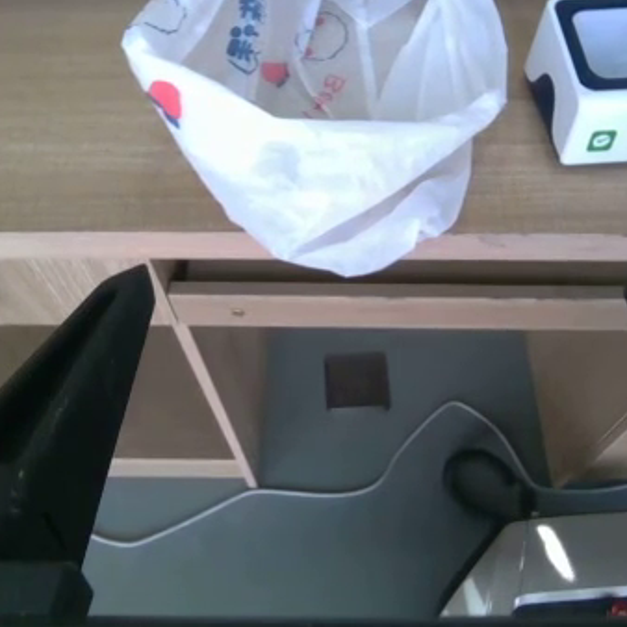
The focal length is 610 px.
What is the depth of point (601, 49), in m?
0.43
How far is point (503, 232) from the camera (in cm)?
41.5
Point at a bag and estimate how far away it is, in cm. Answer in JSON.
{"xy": [319, 67], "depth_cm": 50.2}
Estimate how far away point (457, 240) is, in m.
0.42
